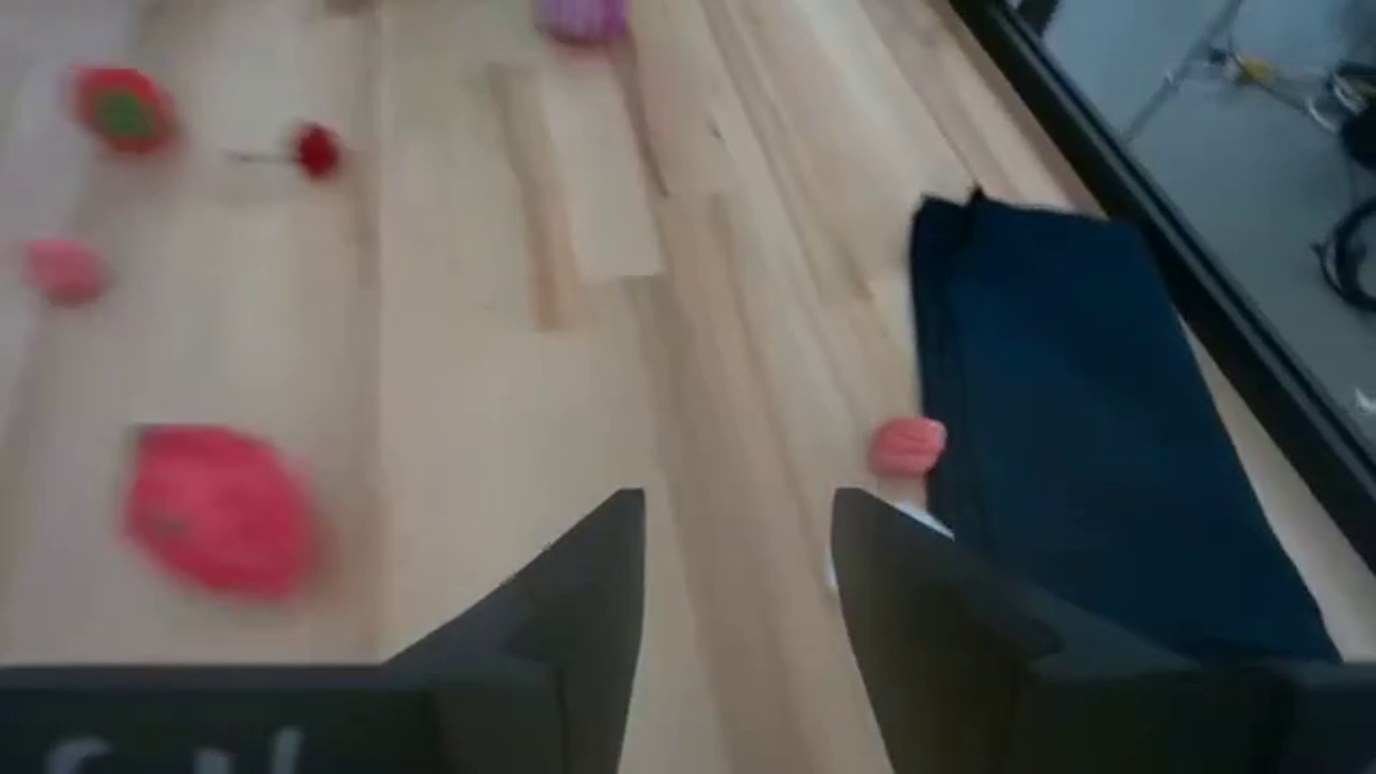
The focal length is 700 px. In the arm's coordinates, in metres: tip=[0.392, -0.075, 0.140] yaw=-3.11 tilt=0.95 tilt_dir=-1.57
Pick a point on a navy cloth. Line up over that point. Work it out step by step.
Navy cloth: at (1097, 409)
Going straight down, the gripper lands at: (693, 697)
Gap right in the picture: about 0.174 m
Gap up in the picture: about 0.116 m
Picture right, in the arm's axes = (cos(yaw), sin(yaw)) = (cos(-3.11), sin(-3.11)) = (-1.000, -0.032)
Picture up, in the arm's axes = (-sin(yaw), cos(yaw)) = (0.032, -1.000)
Move = gap right * picture right + gap up * picture up = 0.174 * (-1.000, -0.032) + 0.116 * (0.032, -1.000) = (-0.170, -0.122) m
New position = tip + move = (0.392, -0.075) + (-0.170, -0.122) = (0.222, -0.197) m
Length of the move = sqrt((-0.170)^2 + (-0.122)^2) = 0.209 m
Lined up before the move (within 0.02 m)? 0.209 >= 0.02, so no
